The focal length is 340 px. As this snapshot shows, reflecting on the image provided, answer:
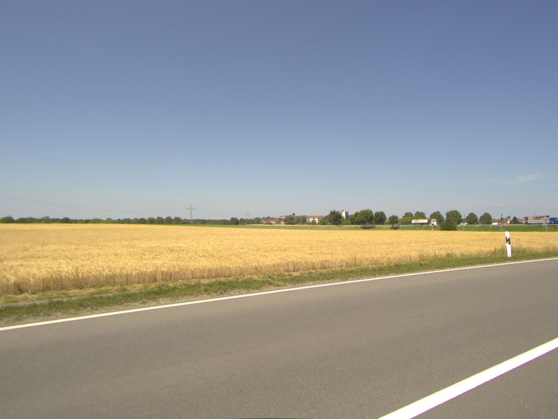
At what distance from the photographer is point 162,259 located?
1360 centimetres

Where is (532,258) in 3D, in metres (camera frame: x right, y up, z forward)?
(8.64, -1.62, 11.85)

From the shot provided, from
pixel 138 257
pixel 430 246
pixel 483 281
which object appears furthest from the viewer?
pixel 430 246

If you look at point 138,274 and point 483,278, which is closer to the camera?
point 483,278

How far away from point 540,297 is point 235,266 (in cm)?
1117

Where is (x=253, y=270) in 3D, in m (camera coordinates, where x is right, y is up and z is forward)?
(-1.17, -2.65, 15.42)

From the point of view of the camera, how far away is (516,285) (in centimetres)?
733

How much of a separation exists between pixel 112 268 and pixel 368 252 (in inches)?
521

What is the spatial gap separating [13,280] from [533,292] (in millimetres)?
13660

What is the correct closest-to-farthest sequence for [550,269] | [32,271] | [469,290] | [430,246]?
[469,290] → [550,269] → [32,271] → [430,246]

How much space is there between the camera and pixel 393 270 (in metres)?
9.17

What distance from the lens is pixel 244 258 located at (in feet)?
51.2

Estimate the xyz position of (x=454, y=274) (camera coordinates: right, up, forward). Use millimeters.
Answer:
(4321, -1544, 8547)

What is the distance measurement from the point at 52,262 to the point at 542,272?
15.2 meters

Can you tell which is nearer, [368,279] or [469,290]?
[469,290]

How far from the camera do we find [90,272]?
11.8 metres

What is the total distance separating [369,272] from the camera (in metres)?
8.70

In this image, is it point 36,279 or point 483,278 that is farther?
point 36,279

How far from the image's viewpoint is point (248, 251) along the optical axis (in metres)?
17.2

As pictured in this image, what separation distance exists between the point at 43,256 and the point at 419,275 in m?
15.3

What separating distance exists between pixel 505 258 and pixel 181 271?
38.6ft

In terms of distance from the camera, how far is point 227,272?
14777mm

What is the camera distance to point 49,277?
1110cm
